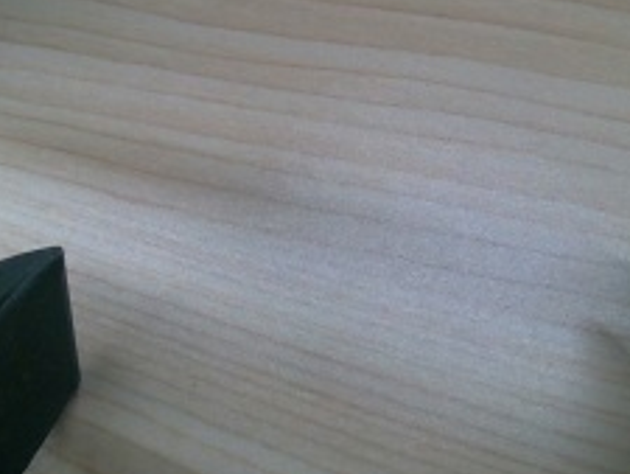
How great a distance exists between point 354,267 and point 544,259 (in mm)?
42

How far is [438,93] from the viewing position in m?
0.154

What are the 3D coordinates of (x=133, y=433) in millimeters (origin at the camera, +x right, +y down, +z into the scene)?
(-36, 39, 121)

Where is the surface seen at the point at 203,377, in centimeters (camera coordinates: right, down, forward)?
(-2.3, 2.9, 12.6)

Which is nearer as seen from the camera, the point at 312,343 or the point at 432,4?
the point at 312,343

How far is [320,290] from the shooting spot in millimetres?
133

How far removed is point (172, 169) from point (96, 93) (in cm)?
3.2

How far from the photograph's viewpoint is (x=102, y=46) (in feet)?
0.528

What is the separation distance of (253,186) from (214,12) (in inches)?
2.24

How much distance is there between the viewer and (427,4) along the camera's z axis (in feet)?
0.547

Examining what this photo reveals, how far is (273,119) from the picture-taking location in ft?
0.496

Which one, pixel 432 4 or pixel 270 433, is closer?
pixel 270 433

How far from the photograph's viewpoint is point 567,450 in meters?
0.119

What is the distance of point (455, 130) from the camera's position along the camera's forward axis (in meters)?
0.150

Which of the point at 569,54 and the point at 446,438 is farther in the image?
the point at 569,54

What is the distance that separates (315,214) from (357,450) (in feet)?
0.170

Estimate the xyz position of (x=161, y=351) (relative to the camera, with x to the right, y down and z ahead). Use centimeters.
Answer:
(-3.2, 2.4, 12.8)

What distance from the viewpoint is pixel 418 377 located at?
0.126 meters

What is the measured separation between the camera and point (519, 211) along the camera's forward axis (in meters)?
0.141

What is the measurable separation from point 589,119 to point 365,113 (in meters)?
0.055
